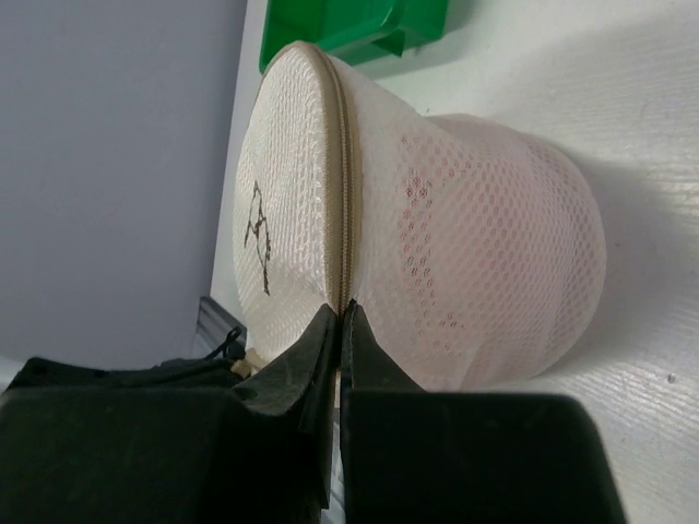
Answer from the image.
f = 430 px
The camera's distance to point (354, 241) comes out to 14.0 centimetres.
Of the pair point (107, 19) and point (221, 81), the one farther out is point (221, 81).
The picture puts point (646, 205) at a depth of 21.4 centimetres.
